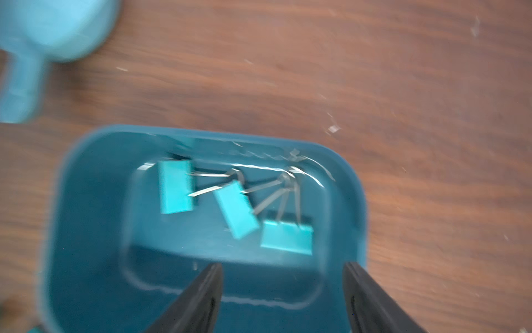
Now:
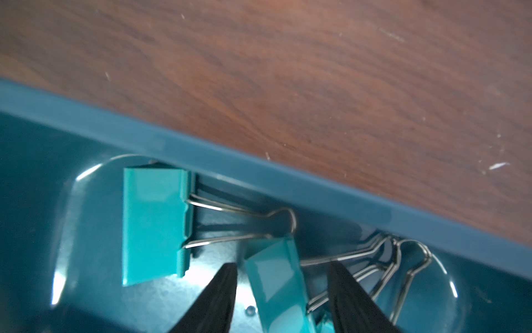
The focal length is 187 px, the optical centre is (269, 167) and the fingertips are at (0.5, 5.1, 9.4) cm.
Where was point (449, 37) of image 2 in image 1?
[295, 79]
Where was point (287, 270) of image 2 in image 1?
[237, 195]
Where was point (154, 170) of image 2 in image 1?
[172, 163]
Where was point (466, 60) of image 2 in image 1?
[305, 87]
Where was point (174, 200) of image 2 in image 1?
[183, 175]
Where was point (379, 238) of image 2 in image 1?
[283, 174]
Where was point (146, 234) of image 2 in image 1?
[173, 189]
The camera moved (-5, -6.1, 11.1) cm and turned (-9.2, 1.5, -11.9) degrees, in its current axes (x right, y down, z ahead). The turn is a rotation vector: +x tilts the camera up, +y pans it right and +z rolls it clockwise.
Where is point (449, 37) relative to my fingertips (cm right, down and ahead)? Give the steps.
Same point in image 1: (295, 79)
Lens distortion: small
With the camera's turn undone = (295, 79) rotated by (9.2, -1.5, 11.9) degrees = (315, 47)
Disparity in x = 315 - 449 = -134 px
Pixels from centre = 315 - 269 = 46 px
Depth = (focal length × move right - pixels from centre × move ahead) / disparity = (187 × (-5) - 46 × 11.1) / (-134) = (-935 - 510.6) / (-134) = -1445.6 / (-134) = 10.8 cm
Right of the camera ≈ 10.4 cm
Down from the camera ≈ -7.0 cm
From the fingertips = (right, down, depth) - fingertips = (10.4, -7.0, 10.8) - (0.5, 5.1, 9.4) = (9.9, -12.1, 1.4) cm
If I closed now, would that point be between the fingertips? no
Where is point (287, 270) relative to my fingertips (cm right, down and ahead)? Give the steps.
Same point in image 1: (237, 195)
Lens distortion: small
With the camera's turn undone = (237, 195) rotated by (9.2, -1.5, 11.9) degrees = (230, 157)
Disparity in y = 157 - 270 = -113 px
Pixels from centre = 157 - 167 = -10 px
Depth = (focal length × move down - pixels from centre × move ahead) / disparity = (187 × (-6.1) - (-10) × 11.1) / (-113) = (-1140.7 - (-111)) / (-113) = -1029.7 / (-113) = 9.1 cm
Right of the camera ≈ 0.9 cm
Down from the camera ≈ 4.7 cm
From the fingertips = (right, down, depth) - fingertips = (0.9, 4.7, 9.1) - (0.5, 5.1, 9.4) = (0.4, -0.4, -0.3) cm
If I closed now, would that point be between the fingertips? yes
